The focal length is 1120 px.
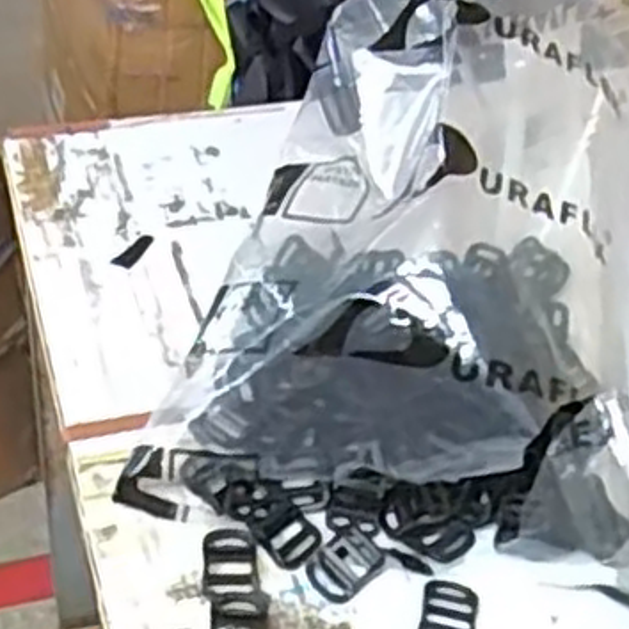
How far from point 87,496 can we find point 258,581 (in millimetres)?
95

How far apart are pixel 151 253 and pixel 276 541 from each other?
218mm

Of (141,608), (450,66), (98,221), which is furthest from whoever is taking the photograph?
(98,221)

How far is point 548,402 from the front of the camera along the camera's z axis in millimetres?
500

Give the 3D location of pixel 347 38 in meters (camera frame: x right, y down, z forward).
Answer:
(0.017, -0.144, 0.582)

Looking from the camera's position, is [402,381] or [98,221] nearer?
[402,381]

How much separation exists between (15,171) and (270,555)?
0.327 meters

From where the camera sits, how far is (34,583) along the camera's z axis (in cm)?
132.7

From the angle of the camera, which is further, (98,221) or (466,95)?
(98,221)

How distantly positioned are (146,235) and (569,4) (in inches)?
11.23

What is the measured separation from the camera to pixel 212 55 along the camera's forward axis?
1.235 meters

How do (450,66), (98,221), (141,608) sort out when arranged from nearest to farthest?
(141,608) → (450,66) → (98,221)

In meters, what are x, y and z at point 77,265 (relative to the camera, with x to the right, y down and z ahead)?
(-0.143, -0.030, 0.673)

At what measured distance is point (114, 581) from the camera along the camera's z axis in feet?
1.720

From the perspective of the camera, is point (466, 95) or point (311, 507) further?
point (466, 95)

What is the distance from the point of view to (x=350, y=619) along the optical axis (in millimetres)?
528

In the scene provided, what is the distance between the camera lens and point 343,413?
0.588 m

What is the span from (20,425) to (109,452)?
79.7 centimetres

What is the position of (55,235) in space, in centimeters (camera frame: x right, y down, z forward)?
(-15.9, -4.9, 68.4)

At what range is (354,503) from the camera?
0.562m

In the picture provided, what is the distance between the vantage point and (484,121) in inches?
24.98

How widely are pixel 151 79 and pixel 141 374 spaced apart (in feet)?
2.420

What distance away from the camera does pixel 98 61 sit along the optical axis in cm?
133.5
